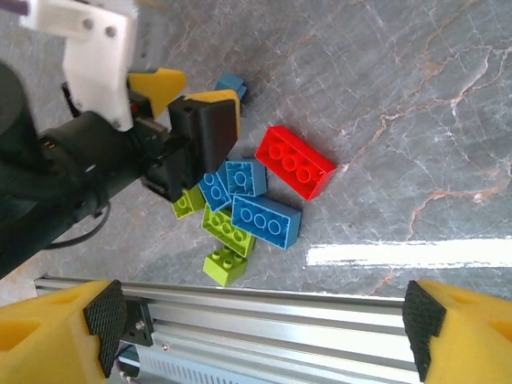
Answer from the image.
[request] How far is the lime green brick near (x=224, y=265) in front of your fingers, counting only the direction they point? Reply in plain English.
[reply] Projected onto the approach axis, the distance from the fingertips to the lime green brick near (x=224, y=265) comes to 8.1 in.
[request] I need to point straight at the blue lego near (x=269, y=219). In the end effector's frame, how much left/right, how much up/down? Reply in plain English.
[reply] Aligning the claw with the blue lego near (x=269, y=219) in the end effector's frame takes 0.3 in to the right and 4.6 in down.
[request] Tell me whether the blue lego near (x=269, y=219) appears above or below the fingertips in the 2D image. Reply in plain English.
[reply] The blue lego near (x=269, y=219) appears above the fingertips in the 2D image.
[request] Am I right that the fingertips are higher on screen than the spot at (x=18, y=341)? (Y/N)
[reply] Y.
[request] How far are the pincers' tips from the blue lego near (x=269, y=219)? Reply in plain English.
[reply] The distance separating the blue lego near (x=269, y=219) from the fingertips is 9.1 in.
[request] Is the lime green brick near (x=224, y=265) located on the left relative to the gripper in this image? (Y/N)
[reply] Y
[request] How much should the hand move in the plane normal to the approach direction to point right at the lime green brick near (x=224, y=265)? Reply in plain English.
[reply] The in-plane displacement from the gripper axis to the lime green brick near (x=224, y=265) amounts to 1.5 in to the left and 6.9 in down.
